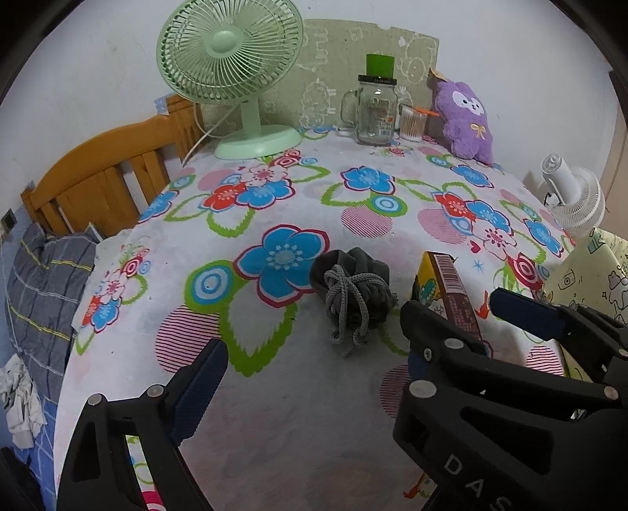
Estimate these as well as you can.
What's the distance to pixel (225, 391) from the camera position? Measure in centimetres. Looks like 13.4 cm.
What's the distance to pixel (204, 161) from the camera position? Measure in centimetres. Looks like 38.6 cm.
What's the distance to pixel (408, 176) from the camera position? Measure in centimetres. Looks like 32.1 cm.
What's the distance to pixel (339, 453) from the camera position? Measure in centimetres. Looks like 10.9 cm.
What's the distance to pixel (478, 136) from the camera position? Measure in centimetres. Looks like 36.9 cm.
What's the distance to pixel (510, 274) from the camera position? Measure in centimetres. Looks like 19.3 cm.
